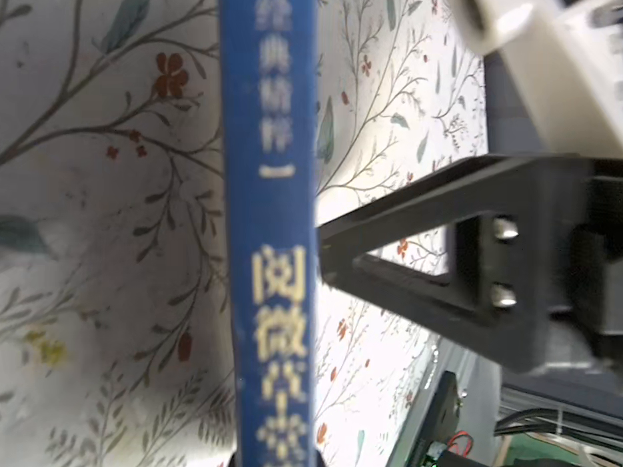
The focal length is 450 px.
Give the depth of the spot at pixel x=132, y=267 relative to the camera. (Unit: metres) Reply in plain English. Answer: The camera is 0.15 m from the spot at pixel x=132, y=267.
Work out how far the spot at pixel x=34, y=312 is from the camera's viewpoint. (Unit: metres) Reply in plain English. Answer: The depth is 0.12 m.
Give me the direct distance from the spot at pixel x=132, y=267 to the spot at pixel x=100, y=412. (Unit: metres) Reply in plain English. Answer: Somewhere around 0.04 m.
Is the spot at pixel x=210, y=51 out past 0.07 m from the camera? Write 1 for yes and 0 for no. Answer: 1
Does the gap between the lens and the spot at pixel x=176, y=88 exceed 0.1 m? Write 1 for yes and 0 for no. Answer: 1
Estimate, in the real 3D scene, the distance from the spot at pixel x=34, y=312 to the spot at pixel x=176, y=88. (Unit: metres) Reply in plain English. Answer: Around 0.08 m.
